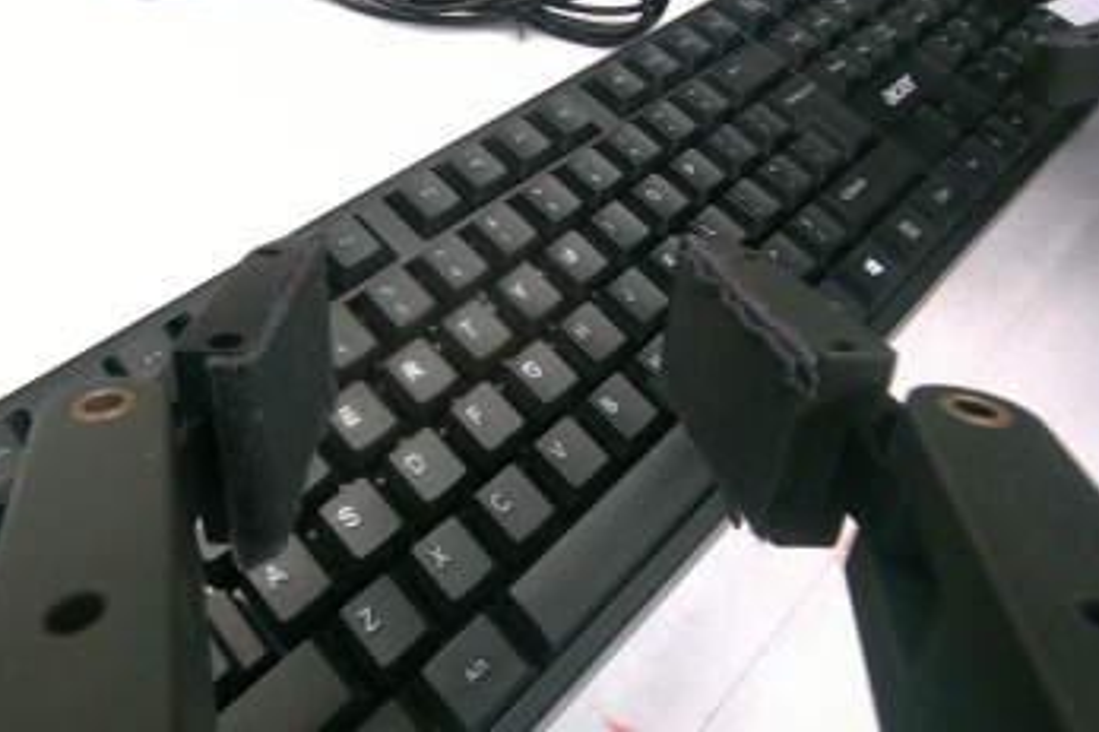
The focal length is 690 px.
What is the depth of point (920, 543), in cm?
6.7
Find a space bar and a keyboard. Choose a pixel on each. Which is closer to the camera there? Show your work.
Space bar: at (603, 549), depth ≈ 15.3 cm
Keyboard: at (809, 125), depth ≈ 23.5 cm
Comparison: 15.3 < 23.5
Answer: space bar
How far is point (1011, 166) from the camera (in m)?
0.241
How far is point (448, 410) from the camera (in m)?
0.164
